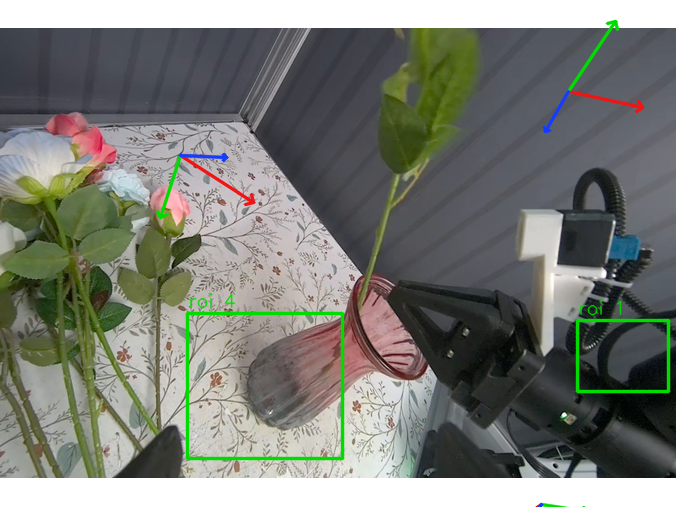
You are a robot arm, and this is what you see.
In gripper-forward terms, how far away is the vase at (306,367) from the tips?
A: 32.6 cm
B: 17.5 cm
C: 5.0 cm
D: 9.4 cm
B
